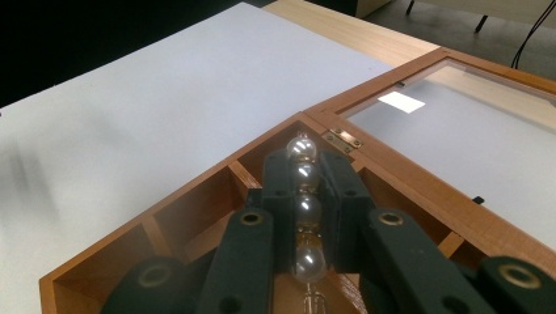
depth at point (x=300, y=253) (cm):
7.9
which nearer point (x=542, y=165) vs the pearl pin at (x=303, y=196):
pearl pin at (x=303, y=196)
distance between the pearl pin at (x=303, y=196) and point (x=454, y=35) (cm):
175.1
distance to point (x=155, y=152) minus distance to point (x=530, y=249) (cm):
15.6
closest between point (x=536, y=41) and point (x=460, y=213):
point (x=460, y=213)
camera-to-point (x=454, y=35) distance (cm):
145.1
